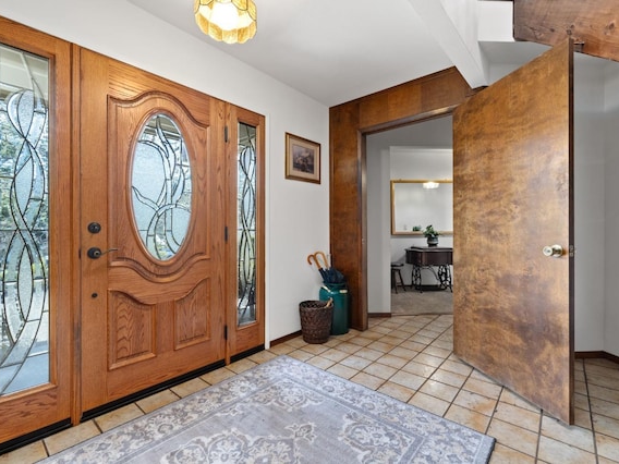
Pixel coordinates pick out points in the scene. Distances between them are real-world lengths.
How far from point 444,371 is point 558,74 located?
6.99 ft

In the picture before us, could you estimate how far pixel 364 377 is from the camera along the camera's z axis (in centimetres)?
228

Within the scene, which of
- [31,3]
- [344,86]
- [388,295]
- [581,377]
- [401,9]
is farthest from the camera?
[388,295]

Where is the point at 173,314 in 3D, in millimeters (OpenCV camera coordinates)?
(-971, 589, 2166)

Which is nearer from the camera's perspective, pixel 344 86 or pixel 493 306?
pixel 493 306

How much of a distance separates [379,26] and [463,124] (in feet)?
3.36

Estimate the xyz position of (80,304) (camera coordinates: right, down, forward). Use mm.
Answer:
(-1317, 416, 1739)

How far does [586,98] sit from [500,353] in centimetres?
229

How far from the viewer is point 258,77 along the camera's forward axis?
2746 millimetres

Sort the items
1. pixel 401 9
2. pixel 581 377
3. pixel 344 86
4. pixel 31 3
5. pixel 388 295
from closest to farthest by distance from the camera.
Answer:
pixel 31 3 < pixel 401 9 < pixel 581 377 < pixel 344 86 < pixel 388 295

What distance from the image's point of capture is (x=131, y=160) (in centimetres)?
195

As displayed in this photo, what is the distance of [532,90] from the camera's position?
1.89 m

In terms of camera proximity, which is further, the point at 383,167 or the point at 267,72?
the point at 383,167

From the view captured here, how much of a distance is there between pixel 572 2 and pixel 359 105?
6.04 ft

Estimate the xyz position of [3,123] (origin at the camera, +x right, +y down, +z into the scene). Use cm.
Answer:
(-153, -54, 152)

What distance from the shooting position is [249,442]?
1573mm

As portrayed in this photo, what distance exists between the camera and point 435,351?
2.80m

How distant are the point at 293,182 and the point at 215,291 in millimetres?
1332

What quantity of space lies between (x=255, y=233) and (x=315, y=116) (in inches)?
61.3

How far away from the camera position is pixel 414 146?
4.42 m

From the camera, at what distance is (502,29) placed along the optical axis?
218 centimetres

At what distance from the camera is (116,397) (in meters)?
1.88

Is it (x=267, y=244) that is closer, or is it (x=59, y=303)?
(x=59, y=303)
